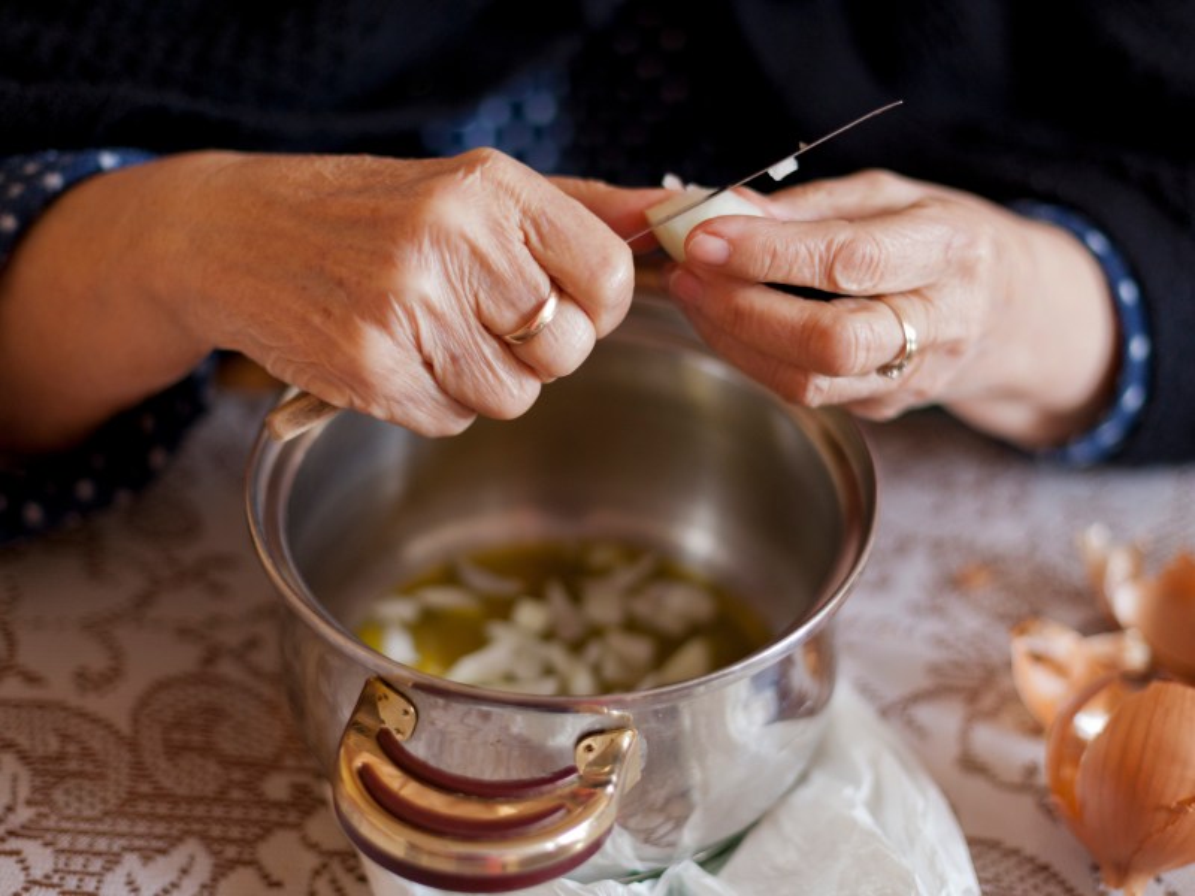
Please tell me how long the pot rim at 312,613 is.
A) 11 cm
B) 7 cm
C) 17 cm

C) 17 cm

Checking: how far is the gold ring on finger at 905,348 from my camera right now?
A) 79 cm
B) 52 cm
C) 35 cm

B) 52 cm

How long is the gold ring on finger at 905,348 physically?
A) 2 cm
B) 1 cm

A) 2 cm

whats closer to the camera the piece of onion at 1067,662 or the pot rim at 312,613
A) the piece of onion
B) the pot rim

B) the pot rim

